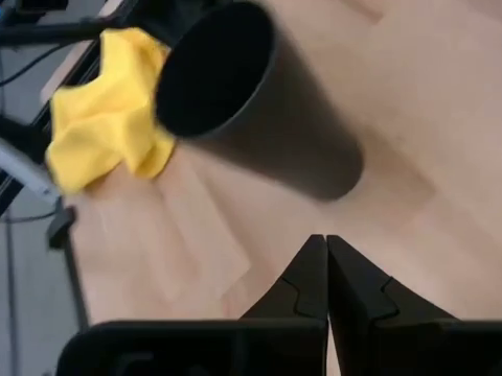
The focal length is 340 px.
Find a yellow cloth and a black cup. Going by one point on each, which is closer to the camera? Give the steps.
Yellow cloth: pixel (108, 132), depth ≈ 38.7 cm
Black cup: pixel (307, 156), depth ≈ 19.0 cm
Comparison: 19.0 < 38.7
Closer to the camera: black cup
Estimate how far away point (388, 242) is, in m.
0.22
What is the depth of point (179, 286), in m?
0.31
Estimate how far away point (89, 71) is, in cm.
51.0
